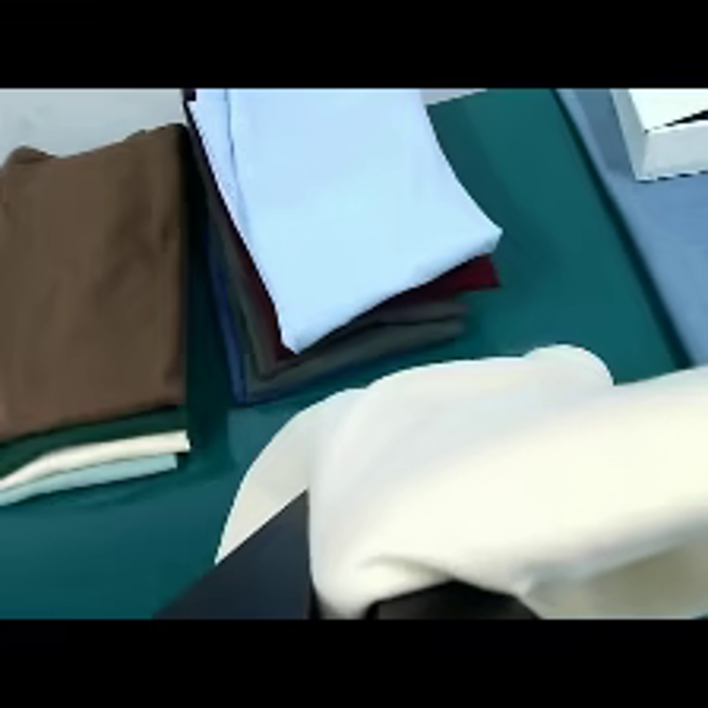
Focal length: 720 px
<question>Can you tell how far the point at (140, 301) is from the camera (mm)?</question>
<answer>Depth: 583 mm.</answer>
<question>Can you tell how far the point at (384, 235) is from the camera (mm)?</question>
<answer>Depth: 568 mm.</answer>
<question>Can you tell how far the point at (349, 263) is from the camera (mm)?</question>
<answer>Depth: 562 mm.</answer>
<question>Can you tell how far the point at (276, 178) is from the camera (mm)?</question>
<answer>Depth: 602 mm.</answer>
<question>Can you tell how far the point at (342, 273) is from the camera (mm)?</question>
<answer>Depth: 559 mm.</answer>
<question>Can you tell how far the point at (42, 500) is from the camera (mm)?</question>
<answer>Depth: 578 mm.</answer>
